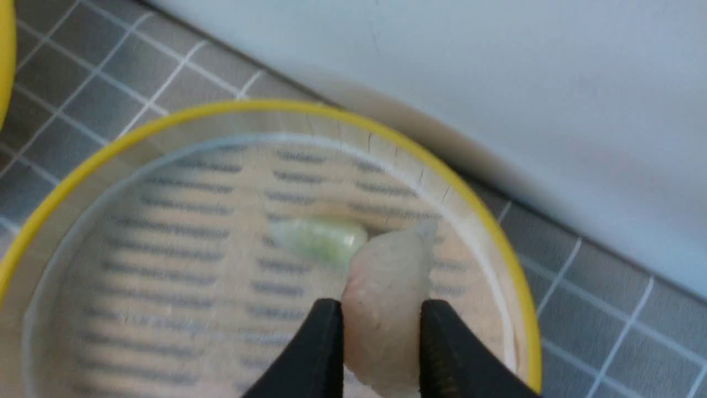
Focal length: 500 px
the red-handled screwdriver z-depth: can't see any red-handled screwdriver
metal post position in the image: not in view
